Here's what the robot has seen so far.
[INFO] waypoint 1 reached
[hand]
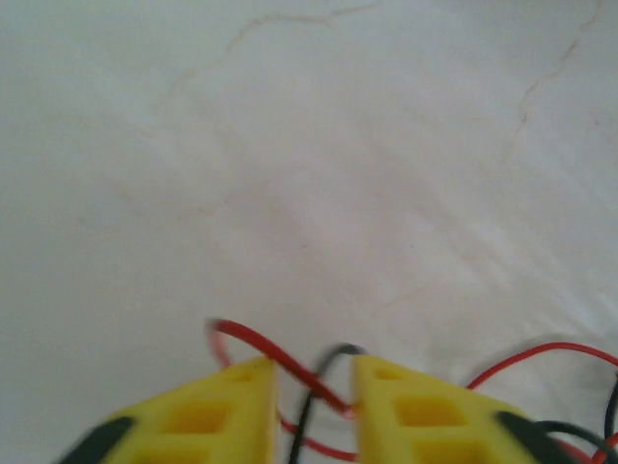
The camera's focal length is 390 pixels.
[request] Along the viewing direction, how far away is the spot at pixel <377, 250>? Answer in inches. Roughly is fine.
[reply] About 7 inches
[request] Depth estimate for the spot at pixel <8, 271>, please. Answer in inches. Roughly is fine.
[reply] About 6 inches
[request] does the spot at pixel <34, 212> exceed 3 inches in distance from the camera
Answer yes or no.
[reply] Yes
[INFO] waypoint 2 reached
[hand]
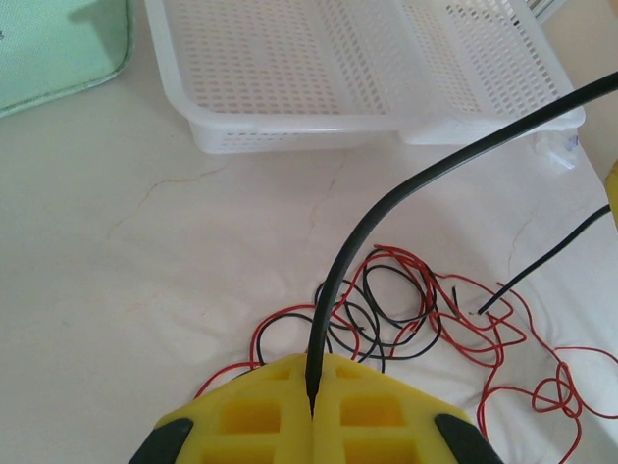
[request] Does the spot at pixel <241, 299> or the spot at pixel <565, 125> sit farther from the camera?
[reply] The spot at pixel <565, 125>
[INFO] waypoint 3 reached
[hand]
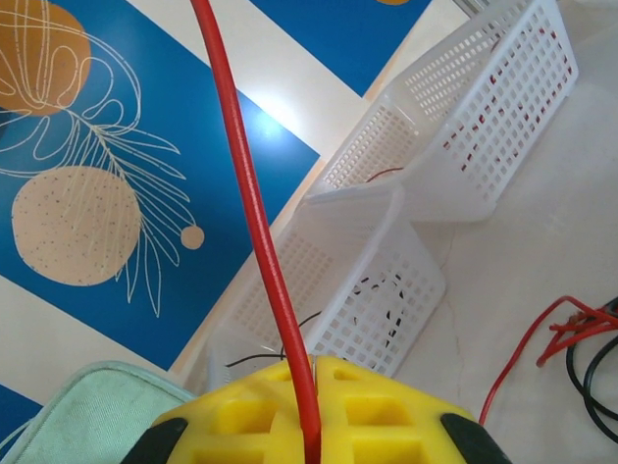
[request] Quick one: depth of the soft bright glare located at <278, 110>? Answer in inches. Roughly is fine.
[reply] About 24 inches
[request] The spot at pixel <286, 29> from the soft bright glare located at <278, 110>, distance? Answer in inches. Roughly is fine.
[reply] About 5 inches
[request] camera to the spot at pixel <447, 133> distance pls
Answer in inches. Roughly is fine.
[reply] About 12 inches
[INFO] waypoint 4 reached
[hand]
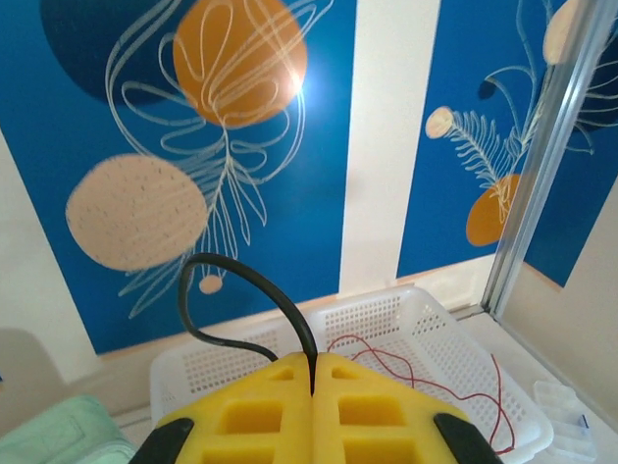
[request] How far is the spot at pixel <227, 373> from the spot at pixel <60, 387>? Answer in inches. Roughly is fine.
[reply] About 10 inches
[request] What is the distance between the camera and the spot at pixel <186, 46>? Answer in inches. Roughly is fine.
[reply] About 17 inches
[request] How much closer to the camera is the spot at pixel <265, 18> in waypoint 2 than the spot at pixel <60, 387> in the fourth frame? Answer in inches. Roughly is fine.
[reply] 5 inches
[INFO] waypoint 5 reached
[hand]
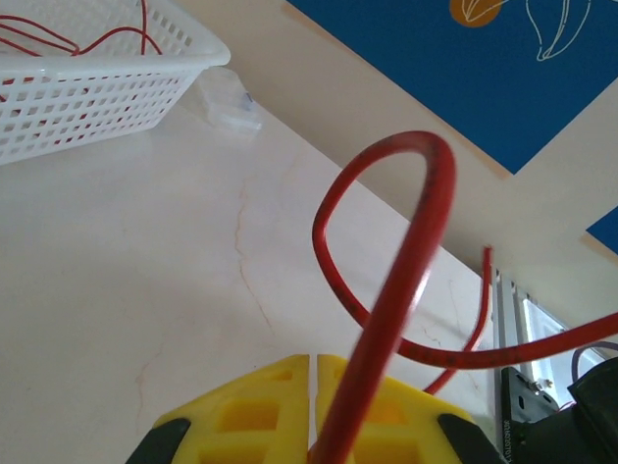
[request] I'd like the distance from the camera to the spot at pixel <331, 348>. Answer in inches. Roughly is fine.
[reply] About 12 inches
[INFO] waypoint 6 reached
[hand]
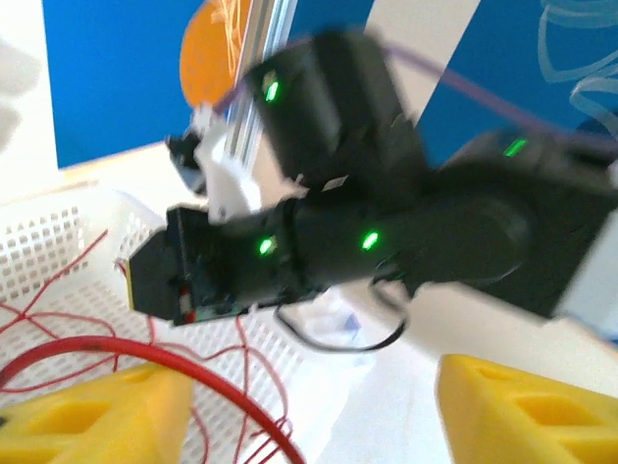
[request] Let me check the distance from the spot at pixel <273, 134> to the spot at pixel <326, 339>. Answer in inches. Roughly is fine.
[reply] About 14 inches
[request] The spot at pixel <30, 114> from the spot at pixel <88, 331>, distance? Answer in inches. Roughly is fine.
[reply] About 8 inches
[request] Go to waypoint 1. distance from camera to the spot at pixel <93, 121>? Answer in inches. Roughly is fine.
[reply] About 7 inches
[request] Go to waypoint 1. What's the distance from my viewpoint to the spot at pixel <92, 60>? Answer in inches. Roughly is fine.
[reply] About 8 inches
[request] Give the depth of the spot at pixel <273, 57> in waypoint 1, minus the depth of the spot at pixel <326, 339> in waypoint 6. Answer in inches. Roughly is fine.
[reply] -11 inches
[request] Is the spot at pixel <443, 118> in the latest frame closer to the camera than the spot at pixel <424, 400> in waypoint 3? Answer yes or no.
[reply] No
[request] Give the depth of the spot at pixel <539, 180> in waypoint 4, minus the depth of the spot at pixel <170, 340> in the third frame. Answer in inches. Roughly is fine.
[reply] 5 inches
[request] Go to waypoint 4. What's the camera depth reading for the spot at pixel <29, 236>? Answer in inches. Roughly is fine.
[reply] About 19 inches
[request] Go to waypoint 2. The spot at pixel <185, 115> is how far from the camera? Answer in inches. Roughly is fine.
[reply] About 11 inches
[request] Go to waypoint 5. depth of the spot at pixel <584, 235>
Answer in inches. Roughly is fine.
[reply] About 21 inches
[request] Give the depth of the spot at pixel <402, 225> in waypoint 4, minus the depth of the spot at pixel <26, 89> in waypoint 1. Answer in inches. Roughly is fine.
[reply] 20 inches
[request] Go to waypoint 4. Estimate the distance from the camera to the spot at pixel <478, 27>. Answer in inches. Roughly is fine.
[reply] About 22 inches
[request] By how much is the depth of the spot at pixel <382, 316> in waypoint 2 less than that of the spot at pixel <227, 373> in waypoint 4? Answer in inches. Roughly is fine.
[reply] 12 inches
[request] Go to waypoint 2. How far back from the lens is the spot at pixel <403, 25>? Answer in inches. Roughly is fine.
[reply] About 16 inches
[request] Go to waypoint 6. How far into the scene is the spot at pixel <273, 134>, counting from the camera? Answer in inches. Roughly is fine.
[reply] About 7 inches
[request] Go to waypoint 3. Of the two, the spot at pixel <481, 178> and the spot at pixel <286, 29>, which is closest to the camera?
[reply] The spot at pixel <481, 178>
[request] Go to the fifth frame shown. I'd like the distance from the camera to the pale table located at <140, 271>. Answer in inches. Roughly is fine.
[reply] About 11 inches
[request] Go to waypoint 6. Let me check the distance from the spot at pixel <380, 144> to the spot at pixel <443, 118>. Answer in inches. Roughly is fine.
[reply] About 13 inches
